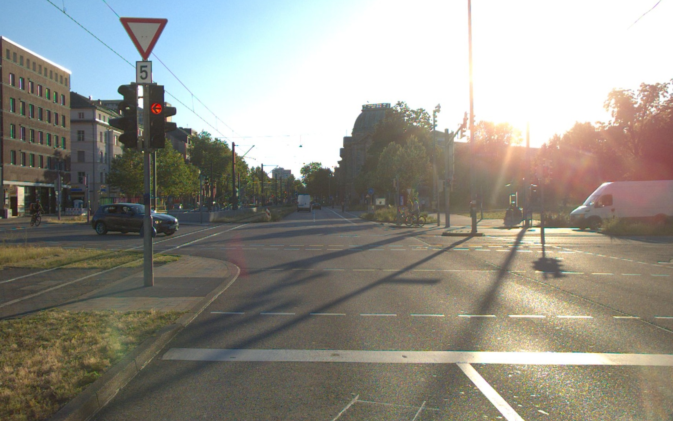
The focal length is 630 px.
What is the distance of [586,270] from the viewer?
1537cm

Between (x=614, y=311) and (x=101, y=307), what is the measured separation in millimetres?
7538

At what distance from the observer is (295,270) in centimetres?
1460

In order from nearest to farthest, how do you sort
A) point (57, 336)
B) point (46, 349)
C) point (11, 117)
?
1. point (46, 349)
2. point (57, 336)
3. point (11, 117)

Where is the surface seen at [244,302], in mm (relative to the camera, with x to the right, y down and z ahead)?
(-1420, 1356, 9749)

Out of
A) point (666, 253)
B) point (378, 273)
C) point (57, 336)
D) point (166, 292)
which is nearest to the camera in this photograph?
point (57, 336)

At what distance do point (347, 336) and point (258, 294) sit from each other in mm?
3637

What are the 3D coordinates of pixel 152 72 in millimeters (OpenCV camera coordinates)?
(-3318, -2382, 11370)

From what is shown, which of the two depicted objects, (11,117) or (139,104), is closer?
(139,104)

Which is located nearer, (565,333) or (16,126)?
(565,333)

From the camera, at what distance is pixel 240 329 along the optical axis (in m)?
7.70

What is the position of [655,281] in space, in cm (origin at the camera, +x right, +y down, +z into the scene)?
(668, 141, 1327)

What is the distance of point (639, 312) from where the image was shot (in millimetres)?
9221

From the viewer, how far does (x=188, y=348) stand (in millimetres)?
6594

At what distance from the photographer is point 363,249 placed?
69.5 feet

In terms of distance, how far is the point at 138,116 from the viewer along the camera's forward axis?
11.0 meters

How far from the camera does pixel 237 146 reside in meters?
63.5

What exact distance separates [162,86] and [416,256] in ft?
31.9

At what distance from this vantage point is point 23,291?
37.0ft

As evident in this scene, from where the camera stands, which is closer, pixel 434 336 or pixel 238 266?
pixel 434 336

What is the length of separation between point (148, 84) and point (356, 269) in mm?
6334

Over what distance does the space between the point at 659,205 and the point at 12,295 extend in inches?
1435

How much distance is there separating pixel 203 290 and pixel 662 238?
2279 centimetres
